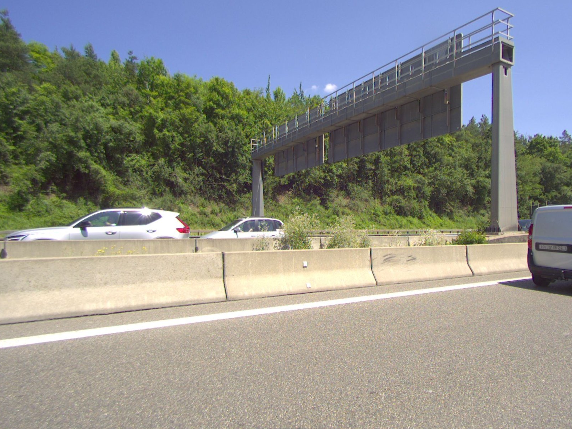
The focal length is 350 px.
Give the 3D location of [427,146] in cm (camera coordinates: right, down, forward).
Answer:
(2073, -957, 5097)

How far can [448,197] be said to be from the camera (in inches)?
2020

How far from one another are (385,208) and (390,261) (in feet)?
123

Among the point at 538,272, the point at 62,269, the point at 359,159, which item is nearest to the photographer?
the point at 62,269

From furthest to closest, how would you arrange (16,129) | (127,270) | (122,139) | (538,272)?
(122,139) > (16,129) > (538,272) > (127,270)

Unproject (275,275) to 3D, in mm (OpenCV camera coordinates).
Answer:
(-211, 1140, 6870)

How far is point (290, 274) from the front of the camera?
23.1 feet

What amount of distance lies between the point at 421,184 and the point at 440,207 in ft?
21.9

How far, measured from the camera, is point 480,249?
33.2 feet

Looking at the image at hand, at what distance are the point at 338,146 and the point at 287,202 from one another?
1918 centimetres

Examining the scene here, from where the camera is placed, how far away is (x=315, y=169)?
40.3m

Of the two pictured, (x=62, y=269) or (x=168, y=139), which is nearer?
(x=62, y=269)

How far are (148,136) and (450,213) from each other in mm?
40546

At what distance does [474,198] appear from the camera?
53410mm

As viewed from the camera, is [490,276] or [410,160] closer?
[490,276]

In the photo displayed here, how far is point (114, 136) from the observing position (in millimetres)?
31213

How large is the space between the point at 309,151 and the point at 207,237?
17.6m

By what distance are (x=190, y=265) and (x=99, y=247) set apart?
2.44 meters

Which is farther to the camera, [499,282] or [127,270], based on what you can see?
[499,282]

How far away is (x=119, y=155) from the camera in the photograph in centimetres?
3209

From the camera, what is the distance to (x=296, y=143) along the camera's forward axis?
86.3ft

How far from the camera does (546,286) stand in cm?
775

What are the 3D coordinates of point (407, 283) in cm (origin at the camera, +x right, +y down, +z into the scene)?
(274, 149, 784)
